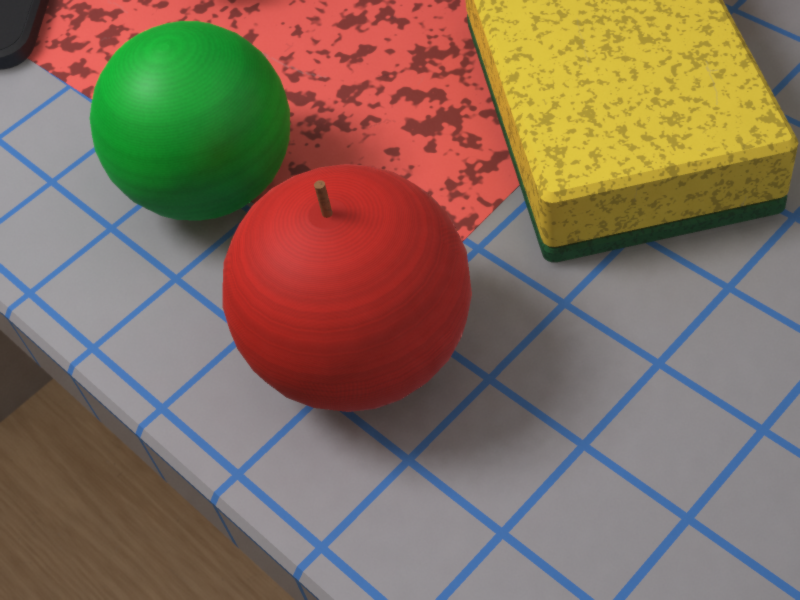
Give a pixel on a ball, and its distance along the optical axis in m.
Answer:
[190,120], 0.315 m

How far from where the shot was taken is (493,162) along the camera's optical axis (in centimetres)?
35.8

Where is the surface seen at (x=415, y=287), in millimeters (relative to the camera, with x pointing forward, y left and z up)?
(274, -4, 3)

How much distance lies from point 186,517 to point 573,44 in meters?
1.07

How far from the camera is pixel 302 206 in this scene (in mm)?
280

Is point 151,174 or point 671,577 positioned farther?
point 151,174

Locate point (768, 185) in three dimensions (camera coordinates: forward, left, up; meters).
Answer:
(0.321, -0.099, 0.031)

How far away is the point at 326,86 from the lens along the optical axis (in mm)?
387

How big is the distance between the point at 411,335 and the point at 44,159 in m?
0.17

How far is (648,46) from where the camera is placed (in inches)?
13.31

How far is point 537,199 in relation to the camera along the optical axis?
0.32m

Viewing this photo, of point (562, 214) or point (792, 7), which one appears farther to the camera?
point (792, 7)

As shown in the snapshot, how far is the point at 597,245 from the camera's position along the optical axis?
32.8 cm

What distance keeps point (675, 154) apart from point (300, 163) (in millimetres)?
117

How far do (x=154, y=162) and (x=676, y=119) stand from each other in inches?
5.54

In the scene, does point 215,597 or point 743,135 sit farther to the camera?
point 215,597

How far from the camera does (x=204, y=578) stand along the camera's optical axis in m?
1.28

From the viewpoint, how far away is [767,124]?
1.034 feet
